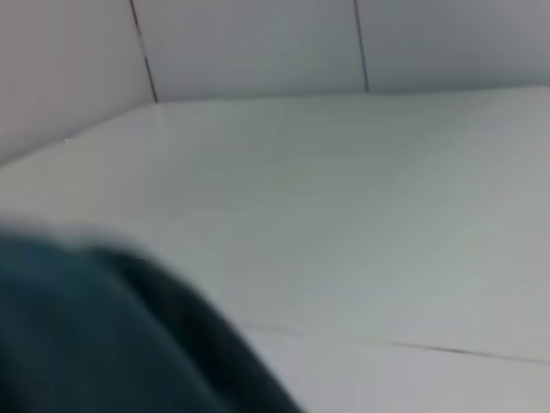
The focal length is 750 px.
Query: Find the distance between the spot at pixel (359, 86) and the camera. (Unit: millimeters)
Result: 1043mm
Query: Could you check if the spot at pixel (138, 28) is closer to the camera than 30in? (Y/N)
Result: N
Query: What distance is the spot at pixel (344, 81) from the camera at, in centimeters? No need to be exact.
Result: 105cm
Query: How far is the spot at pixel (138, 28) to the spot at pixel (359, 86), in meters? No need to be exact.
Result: 0.39m
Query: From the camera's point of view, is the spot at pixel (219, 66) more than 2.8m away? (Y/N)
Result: N
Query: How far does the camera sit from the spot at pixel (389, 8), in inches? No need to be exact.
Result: 38in
